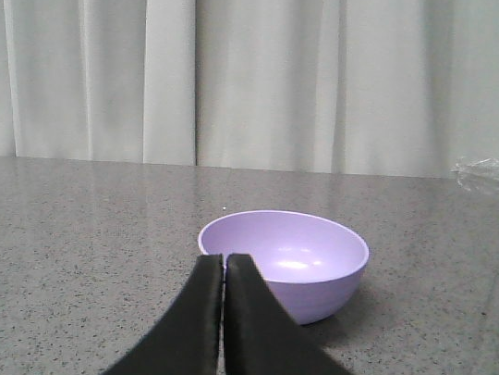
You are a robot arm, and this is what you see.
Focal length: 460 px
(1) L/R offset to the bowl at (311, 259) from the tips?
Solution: 7.8 centimetres right, roughly.
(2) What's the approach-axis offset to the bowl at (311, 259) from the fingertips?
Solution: I'd say 25.2 centimetres.
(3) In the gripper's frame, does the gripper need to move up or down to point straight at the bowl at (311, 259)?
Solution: Shift down.
